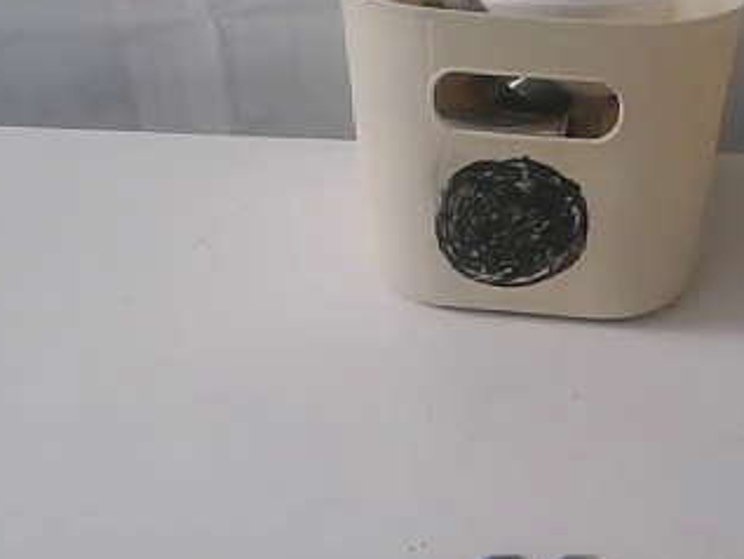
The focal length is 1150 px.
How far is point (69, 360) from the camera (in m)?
0.49
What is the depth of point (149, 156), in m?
0.69
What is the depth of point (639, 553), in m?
0.40
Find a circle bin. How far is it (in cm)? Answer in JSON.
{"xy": [543, 221], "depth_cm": 50.1}
